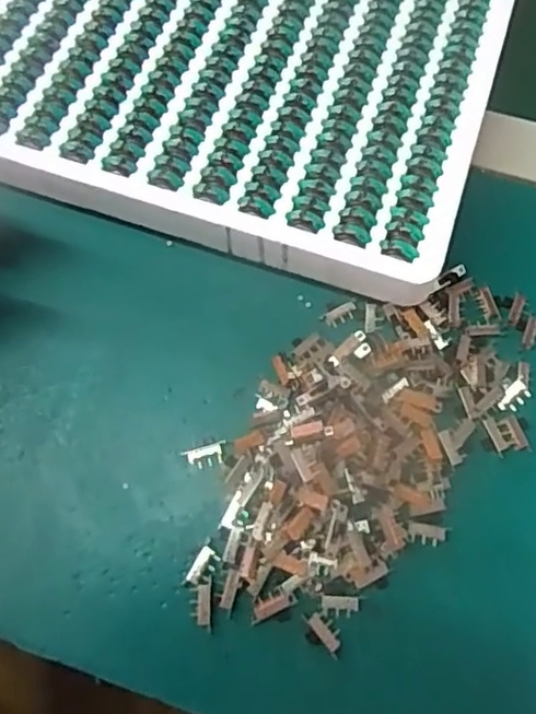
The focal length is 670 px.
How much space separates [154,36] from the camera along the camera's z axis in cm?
36.6

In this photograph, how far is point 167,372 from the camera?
351 millimetres

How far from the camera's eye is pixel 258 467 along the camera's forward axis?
326mm

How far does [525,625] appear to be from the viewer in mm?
311

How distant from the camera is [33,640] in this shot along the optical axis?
31.9cm

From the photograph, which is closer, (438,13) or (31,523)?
(31,523)

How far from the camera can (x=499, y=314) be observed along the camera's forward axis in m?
0.344

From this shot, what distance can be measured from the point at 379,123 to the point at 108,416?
20.8cm

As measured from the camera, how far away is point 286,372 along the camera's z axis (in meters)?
0.337

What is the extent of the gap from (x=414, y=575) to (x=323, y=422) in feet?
0.259

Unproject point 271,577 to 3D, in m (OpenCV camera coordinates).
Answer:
(0.002, 0.097, 0.315)

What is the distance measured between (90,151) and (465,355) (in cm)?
22.1

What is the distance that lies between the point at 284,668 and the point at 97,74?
1.024 feet

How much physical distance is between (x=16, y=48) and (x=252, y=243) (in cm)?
18.5

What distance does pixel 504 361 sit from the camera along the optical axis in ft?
1.108

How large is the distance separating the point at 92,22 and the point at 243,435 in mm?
253

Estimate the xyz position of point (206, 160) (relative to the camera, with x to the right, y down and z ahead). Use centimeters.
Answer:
(-3.3, -10.4, 34.1)

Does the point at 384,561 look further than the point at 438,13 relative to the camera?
No

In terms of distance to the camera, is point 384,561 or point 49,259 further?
point 49,259

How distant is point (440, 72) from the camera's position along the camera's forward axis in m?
0.354

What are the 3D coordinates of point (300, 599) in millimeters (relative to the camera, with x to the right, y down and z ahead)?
(15, 106, 315)
